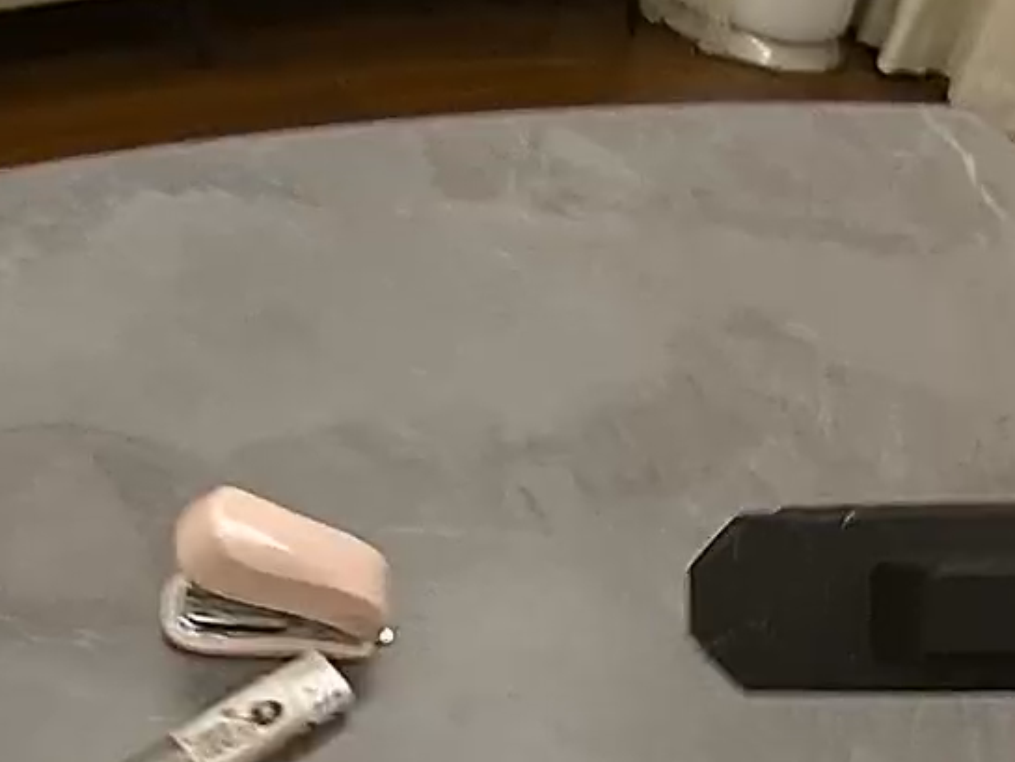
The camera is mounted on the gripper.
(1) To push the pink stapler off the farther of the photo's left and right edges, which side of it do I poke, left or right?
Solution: Left
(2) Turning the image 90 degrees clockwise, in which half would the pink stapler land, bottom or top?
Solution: Top
